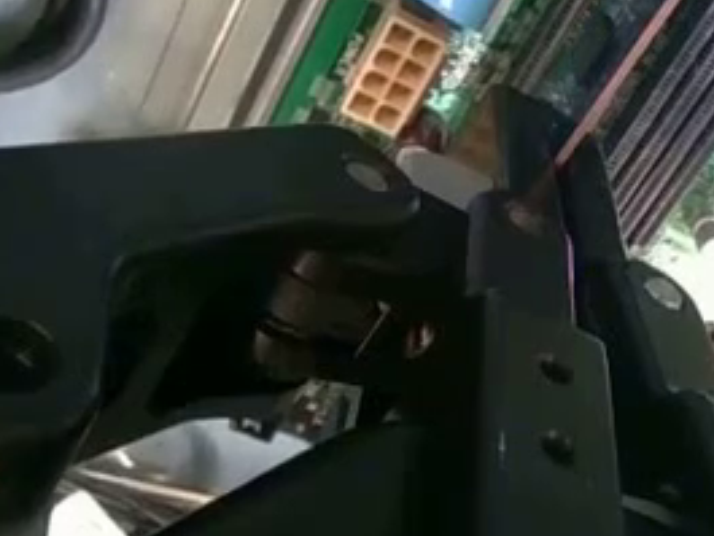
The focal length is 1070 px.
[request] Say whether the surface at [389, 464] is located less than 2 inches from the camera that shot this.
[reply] no
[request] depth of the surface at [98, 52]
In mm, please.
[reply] Around 192 millimetres.
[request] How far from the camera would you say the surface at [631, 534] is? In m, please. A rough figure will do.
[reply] Estimated at 0.09 metres.
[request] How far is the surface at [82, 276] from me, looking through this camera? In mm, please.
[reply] Estimated at 81 millimetres.
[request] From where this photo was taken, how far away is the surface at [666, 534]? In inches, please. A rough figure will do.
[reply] That's 3 inches.
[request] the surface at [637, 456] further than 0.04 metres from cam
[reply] yes
